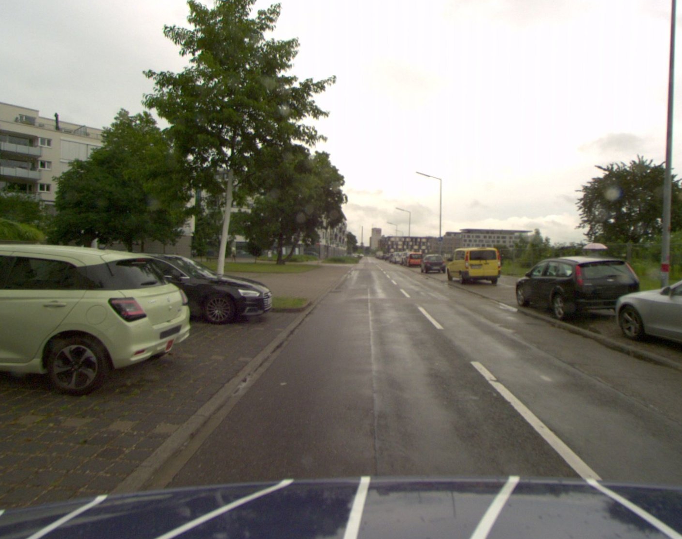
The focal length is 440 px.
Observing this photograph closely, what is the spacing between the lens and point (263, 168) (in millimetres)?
12906

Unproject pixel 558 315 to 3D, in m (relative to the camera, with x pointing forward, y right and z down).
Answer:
(10.78, 5.49, 1.14)

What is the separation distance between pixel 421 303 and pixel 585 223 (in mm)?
41122

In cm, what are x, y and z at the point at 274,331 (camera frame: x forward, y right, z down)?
(954, -140, 131)

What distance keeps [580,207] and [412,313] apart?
42.3 meters

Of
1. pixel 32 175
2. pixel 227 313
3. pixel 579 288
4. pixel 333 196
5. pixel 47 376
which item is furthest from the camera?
pixel 32 175

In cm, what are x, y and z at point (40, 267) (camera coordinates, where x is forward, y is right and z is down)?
(484, -315, -2)

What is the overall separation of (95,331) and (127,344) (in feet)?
1.05

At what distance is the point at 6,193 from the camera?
160 feet

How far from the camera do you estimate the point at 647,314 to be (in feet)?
24.0

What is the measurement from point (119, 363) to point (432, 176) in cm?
3803

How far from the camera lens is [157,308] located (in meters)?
5.21

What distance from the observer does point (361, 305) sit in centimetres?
1383

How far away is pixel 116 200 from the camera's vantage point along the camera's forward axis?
40.9 metres

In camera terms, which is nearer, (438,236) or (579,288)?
(579,288)

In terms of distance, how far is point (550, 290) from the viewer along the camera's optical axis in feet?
36.2

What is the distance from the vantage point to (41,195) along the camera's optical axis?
5363cm

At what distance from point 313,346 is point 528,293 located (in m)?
7.38

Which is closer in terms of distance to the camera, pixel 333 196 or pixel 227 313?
pixel 227 313

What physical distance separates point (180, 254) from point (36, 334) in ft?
196

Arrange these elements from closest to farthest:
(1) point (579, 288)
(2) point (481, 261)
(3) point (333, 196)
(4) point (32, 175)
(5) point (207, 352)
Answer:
(5) point (207, 352)
(1) point (579, 288)
(2) point (481, 261)
(3) point (333, 196)
(4) point (32, 175)

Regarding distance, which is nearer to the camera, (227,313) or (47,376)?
(47,376)

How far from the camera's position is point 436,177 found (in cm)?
3980
